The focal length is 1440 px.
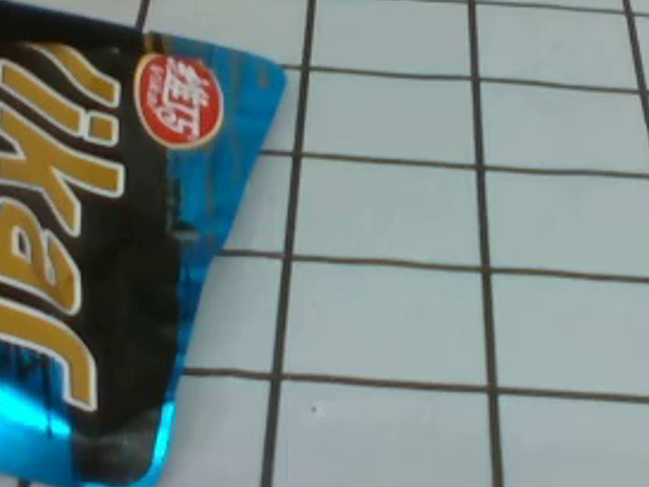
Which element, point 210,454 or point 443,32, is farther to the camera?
point 443,32

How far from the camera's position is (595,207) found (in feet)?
1.271

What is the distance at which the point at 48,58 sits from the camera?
357 mm

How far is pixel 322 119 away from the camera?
406mm

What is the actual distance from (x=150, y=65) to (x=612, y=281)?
0.427ft

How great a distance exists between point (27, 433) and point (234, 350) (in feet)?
0.177

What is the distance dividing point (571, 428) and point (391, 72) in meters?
0.140

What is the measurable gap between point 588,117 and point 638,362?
9.8 centimetres

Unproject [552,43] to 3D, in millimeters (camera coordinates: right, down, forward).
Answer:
(71, -62, 445)

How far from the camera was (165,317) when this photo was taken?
0.329 meters

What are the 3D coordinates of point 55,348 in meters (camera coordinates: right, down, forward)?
(-0.057, 0.022, 0.312)

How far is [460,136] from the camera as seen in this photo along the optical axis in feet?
1.332

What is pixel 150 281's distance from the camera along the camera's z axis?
0.333 metres

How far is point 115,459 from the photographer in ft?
0.997

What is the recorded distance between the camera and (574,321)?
354mm

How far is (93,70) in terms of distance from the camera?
361 millimetres

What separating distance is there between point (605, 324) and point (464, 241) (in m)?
0.043

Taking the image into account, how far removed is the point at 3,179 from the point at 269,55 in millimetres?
118

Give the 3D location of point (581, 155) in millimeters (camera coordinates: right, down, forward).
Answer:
(72, -25, 405)
